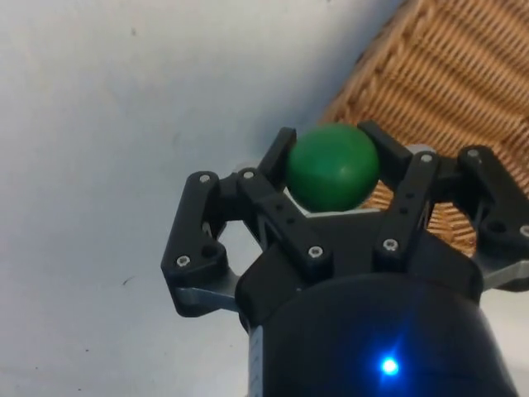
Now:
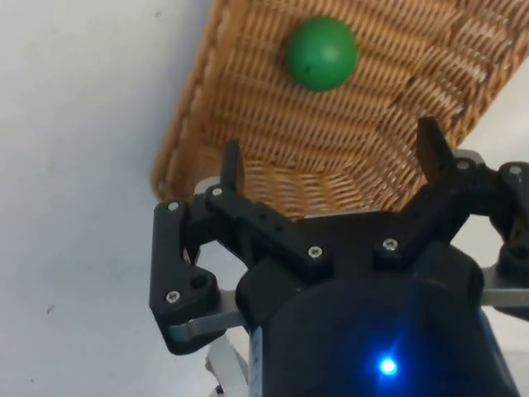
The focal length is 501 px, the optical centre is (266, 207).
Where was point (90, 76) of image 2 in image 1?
[242, 39]
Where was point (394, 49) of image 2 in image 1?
out of view
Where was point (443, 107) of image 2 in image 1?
out of view
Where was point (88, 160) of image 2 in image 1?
[213, 126]
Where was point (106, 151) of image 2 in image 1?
[232, 119]
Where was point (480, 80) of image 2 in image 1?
out of view
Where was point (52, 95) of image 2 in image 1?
[198, 54]
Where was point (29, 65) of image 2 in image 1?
[185, 19]
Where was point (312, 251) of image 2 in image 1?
moved
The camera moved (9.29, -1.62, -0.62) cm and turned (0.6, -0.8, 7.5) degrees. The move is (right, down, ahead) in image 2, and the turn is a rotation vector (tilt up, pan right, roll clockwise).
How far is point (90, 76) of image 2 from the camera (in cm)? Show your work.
Same point in image 1: (242, 39)
Lens distortion: small
With the camera's turn undone = (242, 39) rotated by (-0.6, 0.8, -7.5) degrees = (228, 49)
Shift in x = 228 - 90 = 138 px
Pixels from centre = 228 - 266 = -38 px
Depth = (focal length · move right - pixels from centre · move ahead) / shift = (501 · 9.29 - (-38) · (-0.62)) / 138 = (4654.29 - 23.56) / 138 = 4630.73 / 138 = 33.6 cm
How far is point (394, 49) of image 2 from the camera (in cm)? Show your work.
Same point in image 1: out of view, so can't triangulate
Depth by eye ≈ 34.5 cm
